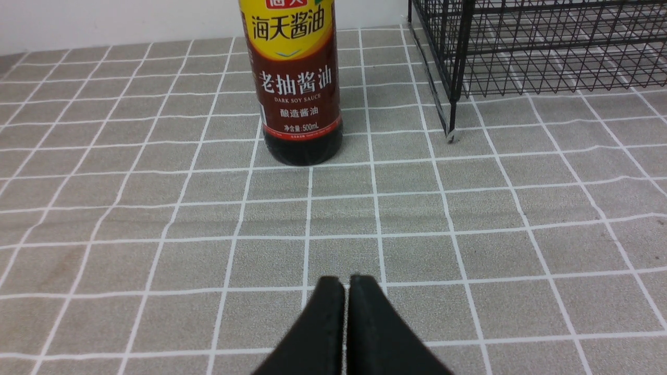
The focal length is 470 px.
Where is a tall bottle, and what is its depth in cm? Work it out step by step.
Position in the image: (298, 84)
Opposite edges: (255, 84), (338, 78)
Size in the image = √((338 − 255)² + (84 − 78)²) = 83 px
Physical size ≈ 5.9 cm
Distance = focal length × physical size / size in the image = 470 × 5.9 / 83 = 33.4 cm
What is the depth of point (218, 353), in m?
0.254
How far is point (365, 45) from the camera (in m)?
0.524
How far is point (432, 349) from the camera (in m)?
0.249
